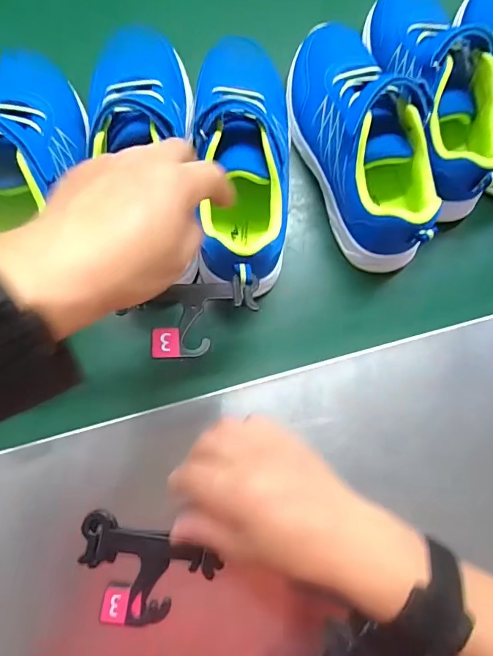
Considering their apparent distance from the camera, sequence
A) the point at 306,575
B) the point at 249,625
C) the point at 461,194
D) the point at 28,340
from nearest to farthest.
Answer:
the point at 28,340 → the point at 306,575 → the point at 249,625 → the point at 461,194

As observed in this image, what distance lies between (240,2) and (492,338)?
0.815 meters

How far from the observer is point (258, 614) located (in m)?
0.339

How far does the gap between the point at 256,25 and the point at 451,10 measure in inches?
20.37

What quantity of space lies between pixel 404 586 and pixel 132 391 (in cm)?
26.5

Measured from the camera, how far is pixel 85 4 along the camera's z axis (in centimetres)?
73.8

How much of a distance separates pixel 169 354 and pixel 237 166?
0.166m

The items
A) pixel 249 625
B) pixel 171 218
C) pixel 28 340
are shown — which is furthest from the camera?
pixel 249 625

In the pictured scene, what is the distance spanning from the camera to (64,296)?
0.554ft

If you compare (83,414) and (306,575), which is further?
(83,414)

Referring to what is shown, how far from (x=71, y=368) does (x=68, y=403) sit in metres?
0.184

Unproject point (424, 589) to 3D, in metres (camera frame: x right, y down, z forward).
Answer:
(0.097, 0.142, 0.230)

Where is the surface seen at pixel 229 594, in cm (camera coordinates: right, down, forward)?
(-1.4, 21.8, 34.7)

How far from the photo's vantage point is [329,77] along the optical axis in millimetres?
385

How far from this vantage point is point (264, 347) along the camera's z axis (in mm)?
402

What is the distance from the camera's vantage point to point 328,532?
23.7cm

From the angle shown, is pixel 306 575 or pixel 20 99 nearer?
pixel 306 575

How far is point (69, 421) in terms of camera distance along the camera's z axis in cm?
37.7

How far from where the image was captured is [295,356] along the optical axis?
0.405 m

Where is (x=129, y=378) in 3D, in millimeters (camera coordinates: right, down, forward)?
(-108, 47, 393)

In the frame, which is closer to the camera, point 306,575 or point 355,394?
point 306,575

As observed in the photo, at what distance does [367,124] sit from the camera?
1.116 feet

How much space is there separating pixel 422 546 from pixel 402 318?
240mm
